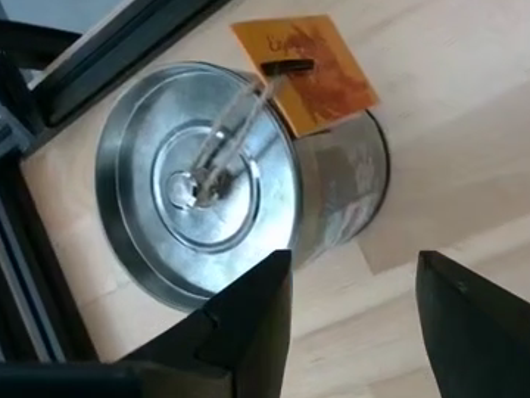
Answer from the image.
Prompt: Sideways adjustment for the shiny metal can @ (220, 183)? Use a full sentence.
Response: The left/right gap between the gripper fingers and the shiny metal can @ (220, 183) measures 3.9 cm to the left.

Prompt: What's the z-distance of the shiny metal can @ (220, 183) from the camera? Use a full sentence.
Response: The range from the camera to the shiny metal can @ (220, 183) is 15.2 cm.

Prompt: wrist cam: the shiny metal can @ (220, 183) above or below the jaws' center line, how far
Use a full sentence.
Response: The gripper-frame vertical offset from the gripper line to the shiny metal can @ (220, 183) comes out to 0.5 cm up.

